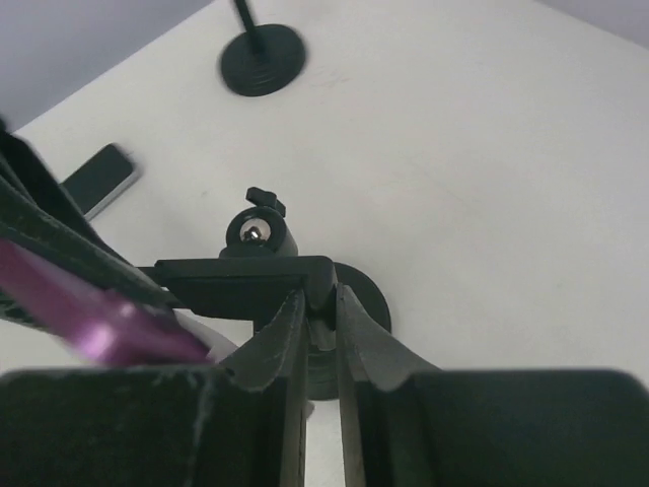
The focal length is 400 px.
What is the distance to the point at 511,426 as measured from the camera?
0.102 feet

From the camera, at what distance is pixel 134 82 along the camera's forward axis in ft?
1.726

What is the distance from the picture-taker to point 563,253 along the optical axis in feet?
1.039

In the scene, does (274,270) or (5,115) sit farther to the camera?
(5,115)

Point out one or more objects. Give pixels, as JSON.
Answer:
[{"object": "purple phone", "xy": [91, 315]}]

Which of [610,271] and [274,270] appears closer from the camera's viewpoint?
[274,270]

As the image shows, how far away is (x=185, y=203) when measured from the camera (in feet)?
1.364

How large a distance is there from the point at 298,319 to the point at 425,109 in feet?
1.177

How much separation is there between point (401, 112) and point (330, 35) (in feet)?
0.538

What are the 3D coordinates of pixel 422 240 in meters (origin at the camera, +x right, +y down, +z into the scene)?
(0.084, -0.007, 0.345)

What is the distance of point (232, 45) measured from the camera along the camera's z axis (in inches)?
19.35

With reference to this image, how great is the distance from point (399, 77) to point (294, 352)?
417mm

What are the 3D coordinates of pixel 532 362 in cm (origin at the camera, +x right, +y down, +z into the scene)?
(15.1, 8.3, 28.6)

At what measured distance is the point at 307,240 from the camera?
0.367 metres

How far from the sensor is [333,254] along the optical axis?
35.6cm

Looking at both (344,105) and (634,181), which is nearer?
(634,181)

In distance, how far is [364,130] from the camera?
412mm

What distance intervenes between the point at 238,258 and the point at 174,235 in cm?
26.4
